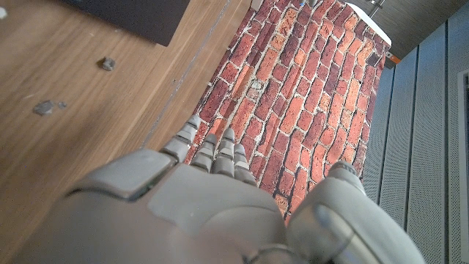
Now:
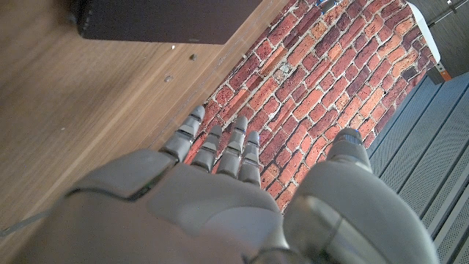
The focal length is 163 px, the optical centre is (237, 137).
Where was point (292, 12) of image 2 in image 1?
[246, 32]
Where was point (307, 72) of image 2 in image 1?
[280, 83]
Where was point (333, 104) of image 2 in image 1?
[317, 107]
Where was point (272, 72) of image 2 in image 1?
[244, 93]
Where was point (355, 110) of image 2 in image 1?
[340, 106]
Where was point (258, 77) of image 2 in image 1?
[231, 101]
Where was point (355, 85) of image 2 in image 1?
[330, 83]
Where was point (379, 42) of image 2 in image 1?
[336, 40]
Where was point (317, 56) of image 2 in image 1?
[285, 66]
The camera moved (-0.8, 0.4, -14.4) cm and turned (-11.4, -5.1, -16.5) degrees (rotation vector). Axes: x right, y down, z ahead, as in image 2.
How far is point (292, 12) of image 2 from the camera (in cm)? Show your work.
In image 1: (246, 32)
Lens distortion: small, but non-square pixels can throw off triangulation
Depth ≈ 83.6 cm
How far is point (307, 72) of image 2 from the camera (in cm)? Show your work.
In image 1: (280, 83)
Lens distortion: small, but non-square pixels can throw off triangulation
Depth ≈ 84.3 cm
